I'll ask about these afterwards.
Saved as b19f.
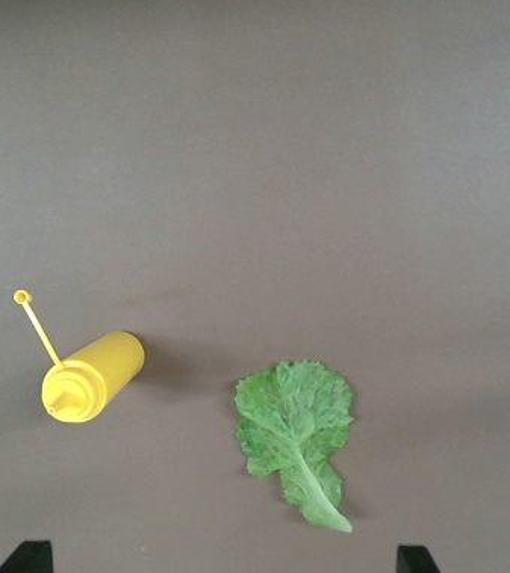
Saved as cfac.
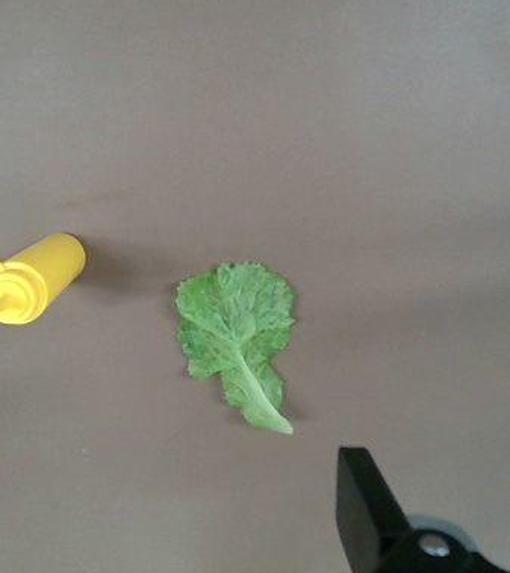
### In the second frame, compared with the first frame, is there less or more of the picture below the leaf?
More

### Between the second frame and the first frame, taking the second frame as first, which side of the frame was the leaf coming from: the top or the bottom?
The top

